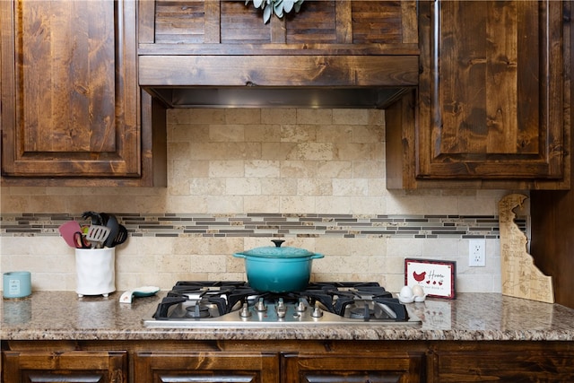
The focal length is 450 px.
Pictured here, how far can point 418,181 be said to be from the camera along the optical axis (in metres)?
1.82

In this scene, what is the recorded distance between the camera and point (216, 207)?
2.15m

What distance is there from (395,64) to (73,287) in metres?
1.74

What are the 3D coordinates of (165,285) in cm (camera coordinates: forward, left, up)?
(215, 58, -45)

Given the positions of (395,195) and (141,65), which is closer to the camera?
(141,65)

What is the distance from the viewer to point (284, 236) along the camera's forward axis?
214 centimetres

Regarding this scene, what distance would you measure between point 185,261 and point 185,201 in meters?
0.28

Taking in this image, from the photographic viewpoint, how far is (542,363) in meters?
1.55

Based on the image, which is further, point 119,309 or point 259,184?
point 259,184

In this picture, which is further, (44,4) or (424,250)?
(424,250)

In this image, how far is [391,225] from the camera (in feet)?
7.04

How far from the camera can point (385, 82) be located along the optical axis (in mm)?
1622

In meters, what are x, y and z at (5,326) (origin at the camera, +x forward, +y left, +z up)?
(1.56, 0.97, -0.47)

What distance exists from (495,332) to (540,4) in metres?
1.27

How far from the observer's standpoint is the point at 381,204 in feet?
7.04

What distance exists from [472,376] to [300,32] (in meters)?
1.37

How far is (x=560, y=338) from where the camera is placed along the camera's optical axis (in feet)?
5.00

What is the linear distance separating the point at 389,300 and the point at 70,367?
117 cm

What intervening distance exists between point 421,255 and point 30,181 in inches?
68.4

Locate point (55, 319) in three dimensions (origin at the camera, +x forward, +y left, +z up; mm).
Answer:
(1658, 849, -469)

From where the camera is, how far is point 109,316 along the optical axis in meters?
1.70
